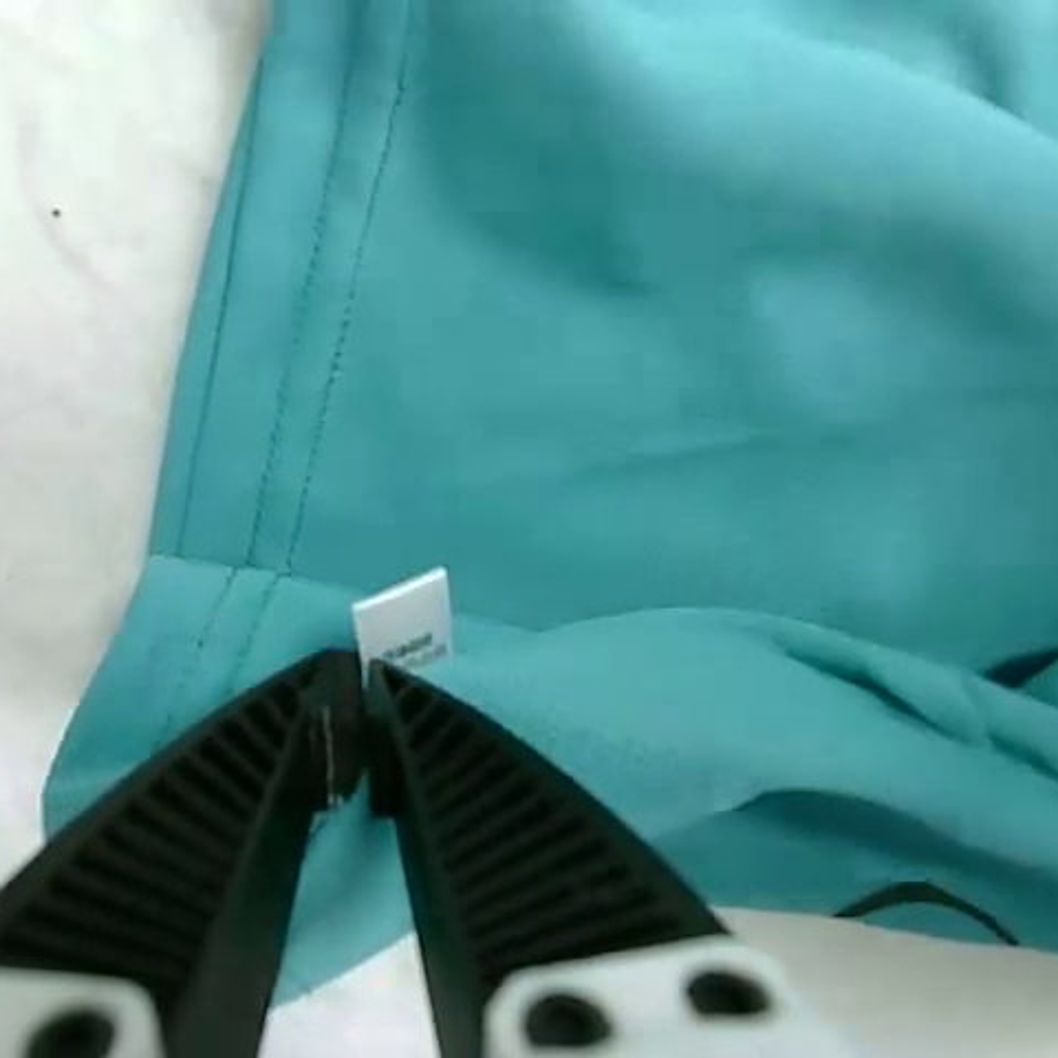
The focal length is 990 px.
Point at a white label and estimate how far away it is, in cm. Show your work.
Pixel: (404, 622)
Edges: (353, 634), (451, 610)
Apparent size = √((451 - 353)² + (634 - 610)²) = 101 px
Physical size ≈ 1.7 cm
Depth = focal length × physical size / apparent size = 990 × 1.7 / 101 = 16.7 cm
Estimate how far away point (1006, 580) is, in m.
0.16
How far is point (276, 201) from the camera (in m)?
0.15
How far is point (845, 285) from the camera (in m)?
0.14
